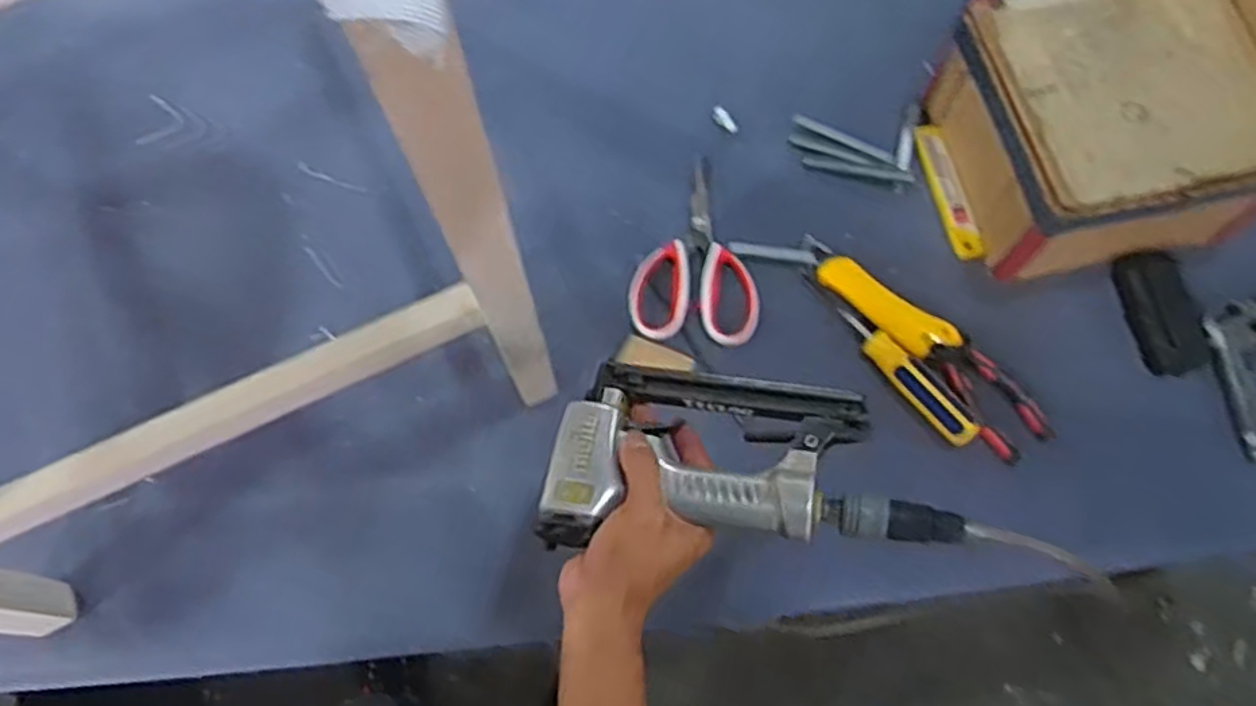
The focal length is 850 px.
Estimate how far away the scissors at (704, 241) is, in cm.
77.0
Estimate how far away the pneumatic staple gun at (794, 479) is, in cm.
54.5
